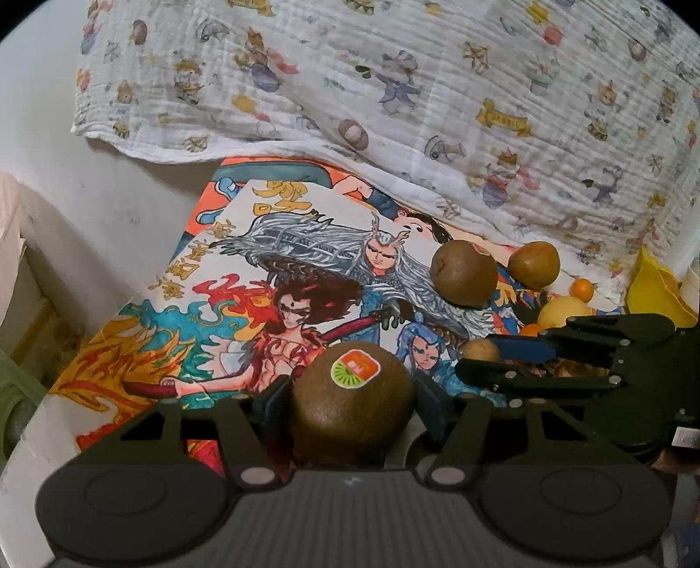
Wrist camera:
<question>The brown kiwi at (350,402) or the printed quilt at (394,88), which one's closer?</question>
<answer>The brown kiwi.</answer>
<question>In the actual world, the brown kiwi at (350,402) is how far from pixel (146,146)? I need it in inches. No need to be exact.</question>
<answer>Approximately 16 in.</answer>
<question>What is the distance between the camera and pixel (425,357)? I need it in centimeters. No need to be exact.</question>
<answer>Approximately 22 cm.</answer>
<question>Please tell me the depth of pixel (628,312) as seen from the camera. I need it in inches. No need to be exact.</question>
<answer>Approximately 16 in.</answer>
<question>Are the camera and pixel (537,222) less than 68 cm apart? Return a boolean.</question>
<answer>True</answer>
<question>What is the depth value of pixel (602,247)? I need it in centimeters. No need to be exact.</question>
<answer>Approximately 40 cm.</answer>
